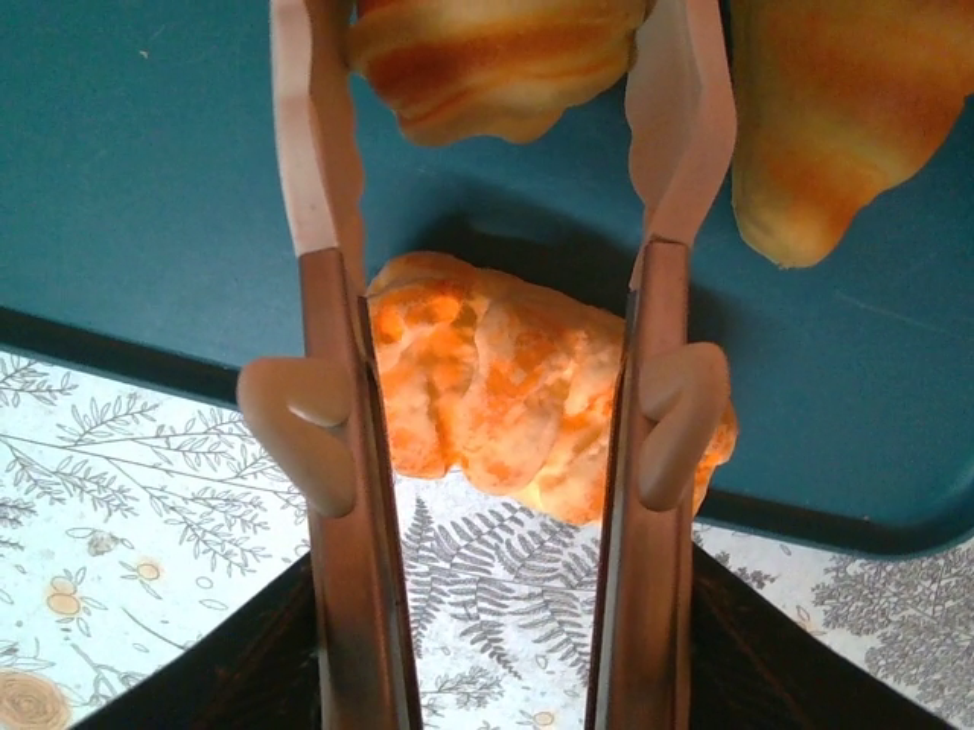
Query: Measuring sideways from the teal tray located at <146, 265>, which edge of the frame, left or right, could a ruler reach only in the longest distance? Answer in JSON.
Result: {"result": "right"}
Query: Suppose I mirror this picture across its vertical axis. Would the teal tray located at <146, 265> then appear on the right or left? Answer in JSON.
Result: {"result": "right"}
